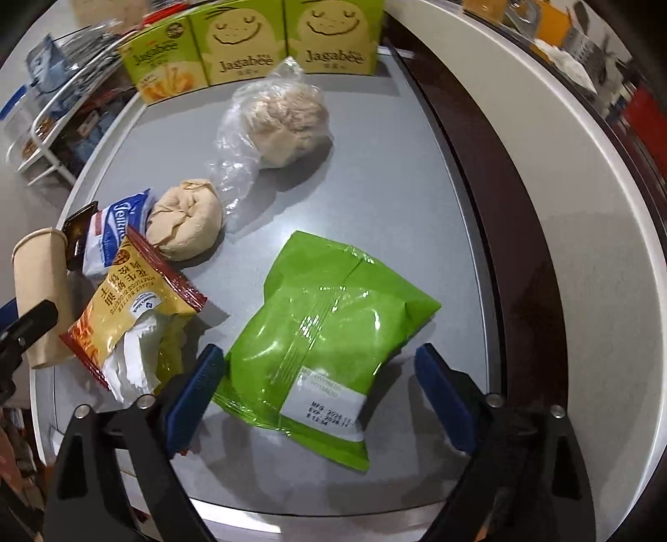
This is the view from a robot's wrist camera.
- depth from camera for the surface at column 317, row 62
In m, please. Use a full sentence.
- From where the picture was taken, the surface at column 317, row 62 is about 0.215 meters away.
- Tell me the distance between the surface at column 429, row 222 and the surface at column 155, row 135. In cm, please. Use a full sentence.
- Measured point to point, the surface at column 429, row 222 and the surface at column 155, row 135 are 28.8 centimeters apart.
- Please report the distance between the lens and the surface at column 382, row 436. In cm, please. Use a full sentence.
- The surface at column 382, row 436 has a depth from the camera of 11.9 centimeters.
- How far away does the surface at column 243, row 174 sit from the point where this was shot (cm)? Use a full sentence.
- The surface at column 243, row 174 sits 14.1 centimeters from the camera.
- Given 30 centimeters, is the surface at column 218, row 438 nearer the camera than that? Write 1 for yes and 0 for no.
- 1
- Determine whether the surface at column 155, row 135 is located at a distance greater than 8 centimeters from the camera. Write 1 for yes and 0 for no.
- 1
